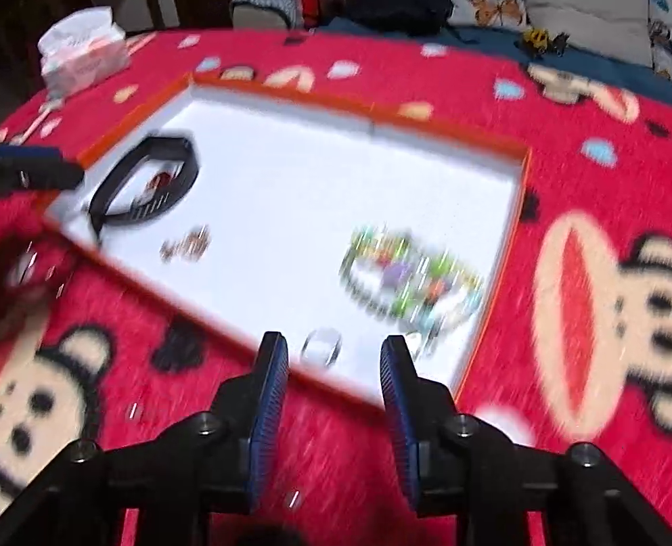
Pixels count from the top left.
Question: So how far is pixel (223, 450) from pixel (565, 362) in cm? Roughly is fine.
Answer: 18

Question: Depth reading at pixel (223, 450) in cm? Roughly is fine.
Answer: 7

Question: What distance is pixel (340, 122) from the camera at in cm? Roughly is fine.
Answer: 30

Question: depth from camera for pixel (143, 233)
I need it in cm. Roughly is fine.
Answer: 26

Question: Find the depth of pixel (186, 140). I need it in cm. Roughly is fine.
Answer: 28

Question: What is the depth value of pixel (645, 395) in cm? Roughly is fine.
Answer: 17

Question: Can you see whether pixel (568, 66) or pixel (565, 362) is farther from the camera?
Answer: pixel (568, 66)

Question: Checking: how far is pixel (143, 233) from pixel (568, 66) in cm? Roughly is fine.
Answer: 138

